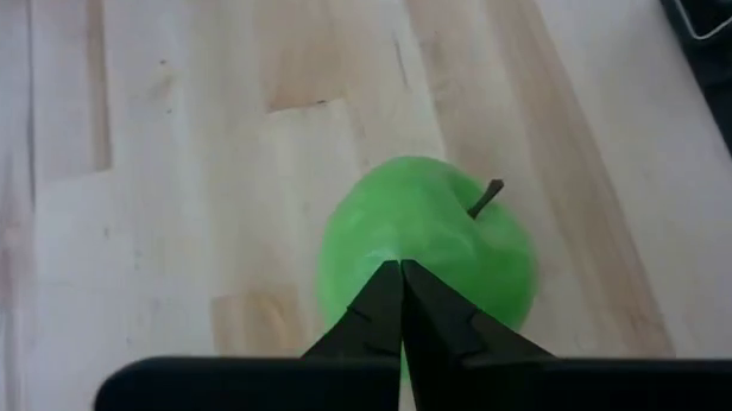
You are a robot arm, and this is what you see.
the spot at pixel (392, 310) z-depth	7.4 centimeters
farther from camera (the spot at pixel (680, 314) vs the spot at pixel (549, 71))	the spot at pixel (549, 71)
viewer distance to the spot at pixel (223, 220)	19.8 centimeters
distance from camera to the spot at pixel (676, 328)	17.9 centimeters
